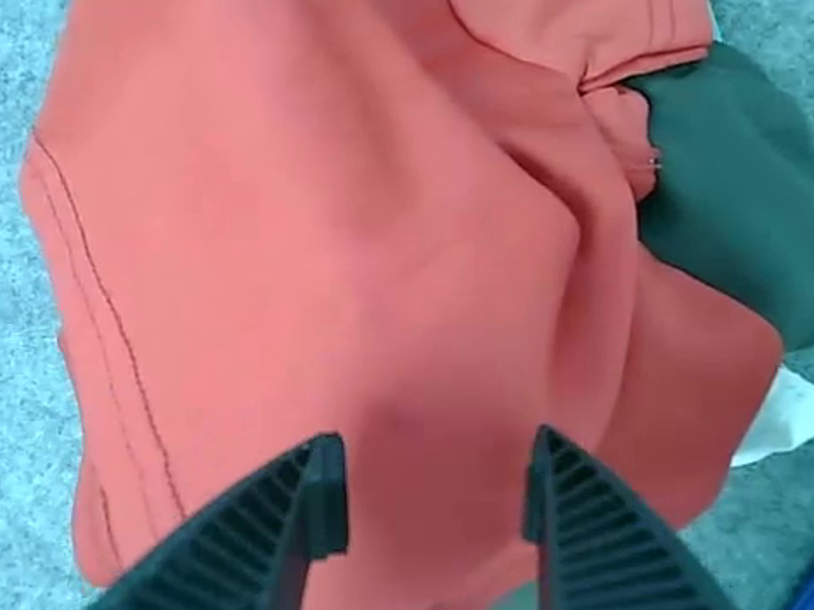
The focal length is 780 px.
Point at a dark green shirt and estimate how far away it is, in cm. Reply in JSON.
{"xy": [743, 188], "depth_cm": 18.9}
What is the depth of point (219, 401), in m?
0.150
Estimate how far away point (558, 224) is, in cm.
14.7
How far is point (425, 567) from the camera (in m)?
0.137
